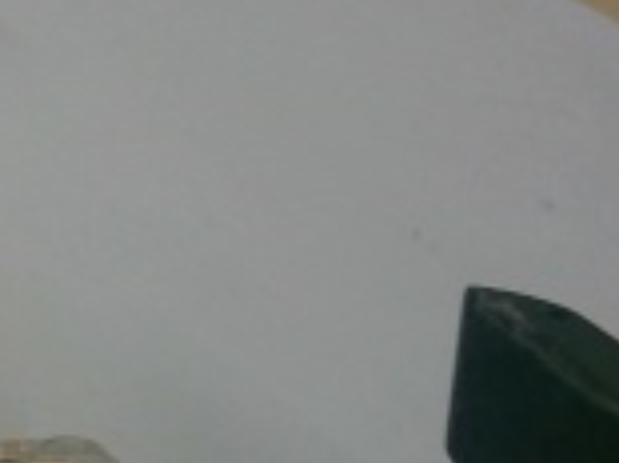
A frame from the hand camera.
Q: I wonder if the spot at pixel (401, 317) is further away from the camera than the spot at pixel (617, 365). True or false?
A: True
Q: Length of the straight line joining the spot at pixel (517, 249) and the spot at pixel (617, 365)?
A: 17.8 cm
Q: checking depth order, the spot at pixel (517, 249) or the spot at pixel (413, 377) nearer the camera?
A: The spot at pixel (413, 377)
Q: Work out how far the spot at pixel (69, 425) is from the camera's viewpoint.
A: 17.4 cm
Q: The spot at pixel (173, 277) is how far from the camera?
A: 21.0 cm
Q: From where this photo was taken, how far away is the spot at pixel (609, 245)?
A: 28.0 cm
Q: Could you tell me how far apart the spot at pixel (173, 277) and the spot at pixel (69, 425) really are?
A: 4.9 cm
